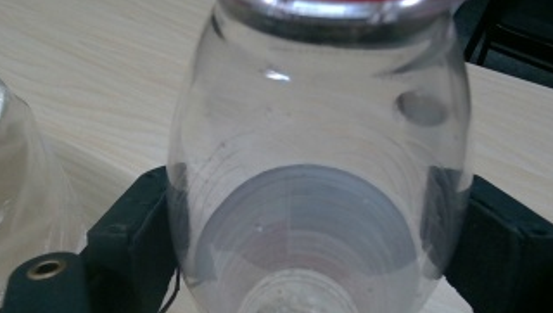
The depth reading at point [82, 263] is 65 mm.
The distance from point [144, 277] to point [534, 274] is 72 mm.
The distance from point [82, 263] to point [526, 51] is 1020 mm.
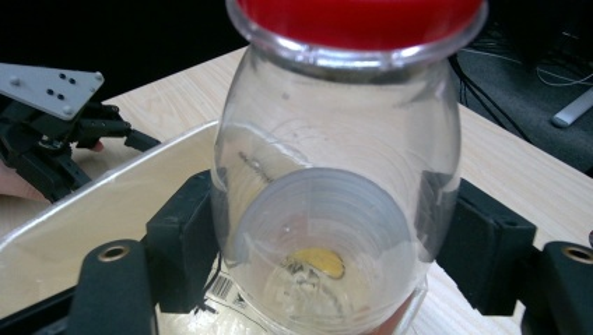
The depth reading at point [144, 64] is 739 mm.
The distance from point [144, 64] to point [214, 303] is 676 mm.
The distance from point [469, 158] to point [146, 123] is 419 mm.
